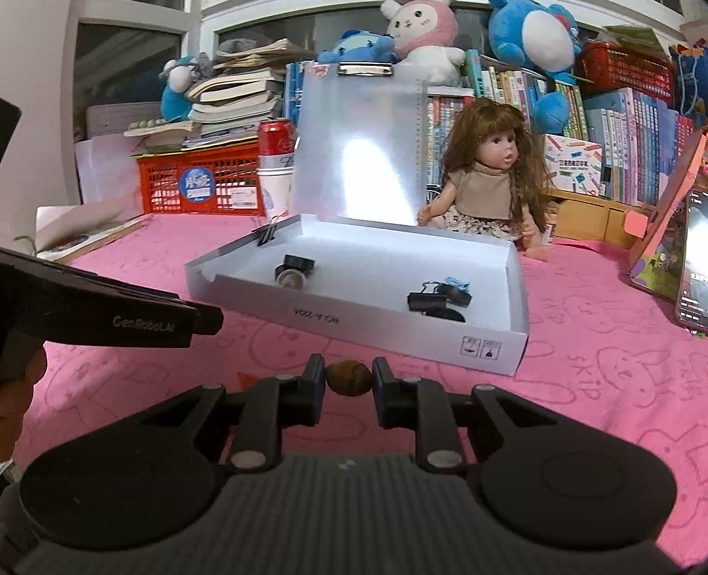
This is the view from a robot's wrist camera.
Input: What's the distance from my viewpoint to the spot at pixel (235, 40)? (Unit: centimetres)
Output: Approximately 61.2 cm.
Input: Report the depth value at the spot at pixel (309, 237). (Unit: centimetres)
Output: Maybe 47.7 cm.
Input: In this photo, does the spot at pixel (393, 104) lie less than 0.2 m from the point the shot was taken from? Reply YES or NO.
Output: NO.
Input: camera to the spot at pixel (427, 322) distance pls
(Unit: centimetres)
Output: Close to 22.0 cm.
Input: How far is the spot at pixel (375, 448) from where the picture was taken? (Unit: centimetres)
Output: Roughly 16.5 cm.
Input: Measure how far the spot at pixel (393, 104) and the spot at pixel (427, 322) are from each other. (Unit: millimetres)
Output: I get 451 mm.
